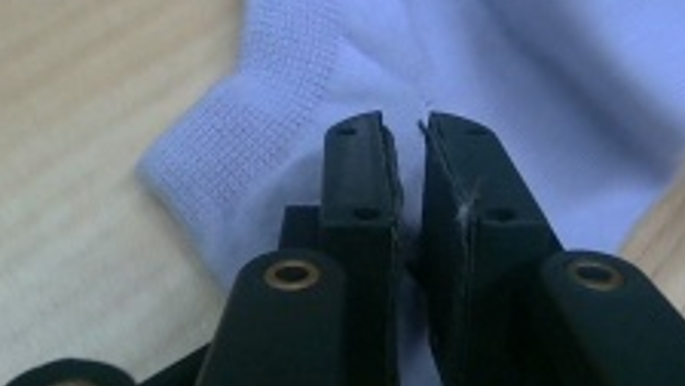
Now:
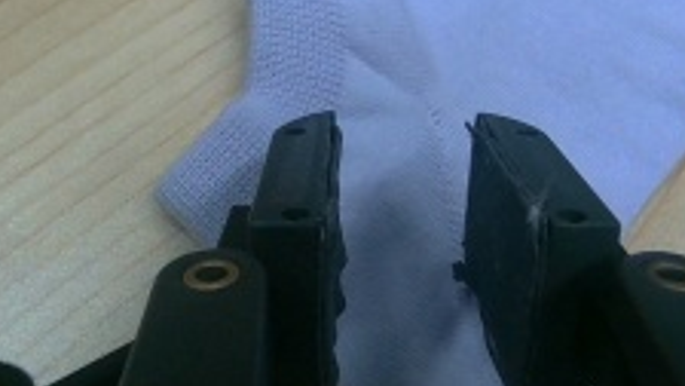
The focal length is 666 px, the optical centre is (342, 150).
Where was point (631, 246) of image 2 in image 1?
hidden
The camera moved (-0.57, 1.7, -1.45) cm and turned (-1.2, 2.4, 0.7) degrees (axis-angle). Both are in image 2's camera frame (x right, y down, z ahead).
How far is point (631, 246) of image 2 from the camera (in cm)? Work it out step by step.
In image 1: hidden, so can't triangulate
Estimated depth ≈ 12.1 cm
